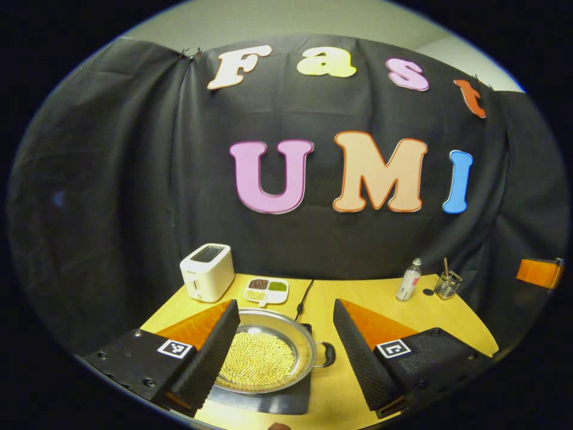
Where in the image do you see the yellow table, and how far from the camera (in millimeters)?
(370, 292), 609 millimeters

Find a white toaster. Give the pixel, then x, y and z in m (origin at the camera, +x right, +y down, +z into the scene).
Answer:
(207, 272), at (-0.239, 0.195, 0.518)

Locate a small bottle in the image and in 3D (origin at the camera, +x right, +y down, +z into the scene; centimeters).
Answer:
[409, 279], at (41.0, 24.3, 50.3)

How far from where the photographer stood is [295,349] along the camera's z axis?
327 millimetres

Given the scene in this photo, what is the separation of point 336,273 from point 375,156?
513 mm

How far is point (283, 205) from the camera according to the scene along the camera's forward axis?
670mm

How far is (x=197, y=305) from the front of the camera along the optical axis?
1.700 ft

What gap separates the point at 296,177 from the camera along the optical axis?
0.63 meters

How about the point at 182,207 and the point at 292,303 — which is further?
the point at 182,207

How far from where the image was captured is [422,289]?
1.854 ft

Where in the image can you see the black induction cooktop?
[268,402]

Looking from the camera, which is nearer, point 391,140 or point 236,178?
point 391,140

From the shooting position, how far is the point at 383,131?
536 mm

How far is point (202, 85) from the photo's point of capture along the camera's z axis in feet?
1.97

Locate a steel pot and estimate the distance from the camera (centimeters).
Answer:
(262, 360), 29.4 centimeters

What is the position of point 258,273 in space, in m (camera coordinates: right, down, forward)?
(-0.116, 0.279, 0.758)

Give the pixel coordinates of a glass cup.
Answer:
(447,285)

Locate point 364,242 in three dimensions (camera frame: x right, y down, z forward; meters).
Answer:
(0.289, 0.113, 0.654)

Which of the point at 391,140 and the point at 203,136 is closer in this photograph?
the point at 391,140

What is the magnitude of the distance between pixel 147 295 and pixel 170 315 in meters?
0.27

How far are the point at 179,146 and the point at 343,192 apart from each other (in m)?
0.68

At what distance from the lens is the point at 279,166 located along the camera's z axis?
0.64 meters

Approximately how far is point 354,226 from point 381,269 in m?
0.25
